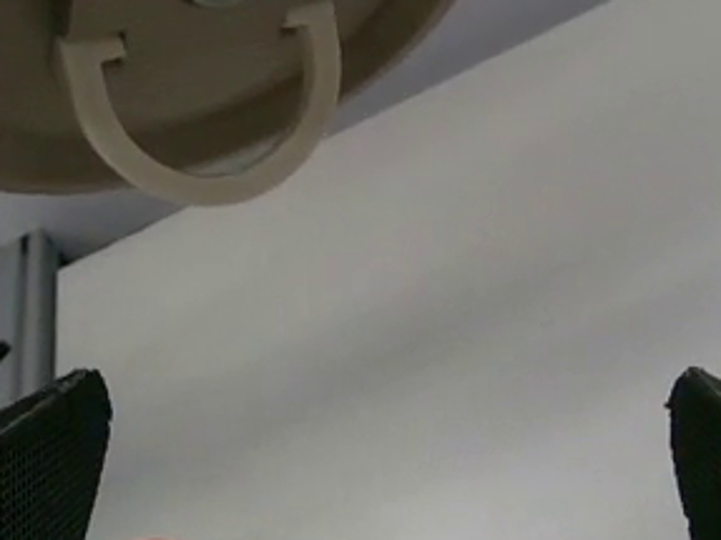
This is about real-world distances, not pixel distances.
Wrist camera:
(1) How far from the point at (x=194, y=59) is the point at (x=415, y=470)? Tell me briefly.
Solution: Around 33.7 centimeters.
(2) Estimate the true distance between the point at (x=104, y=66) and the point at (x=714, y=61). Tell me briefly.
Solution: 53.8 centimeters
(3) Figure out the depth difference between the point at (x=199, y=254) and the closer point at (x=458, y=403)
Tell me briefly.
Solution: 19.2 centimeters farther.
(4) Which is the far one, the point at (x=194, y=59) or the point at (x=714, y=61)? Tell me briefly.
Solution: The point at (x=714, y=61), it's more distant.
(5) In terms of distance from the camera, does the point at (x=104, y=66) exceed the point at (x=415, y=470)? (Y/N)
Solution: N
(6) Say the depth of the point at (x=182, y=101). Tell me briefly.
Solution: It's about 20.7 centimeters away.
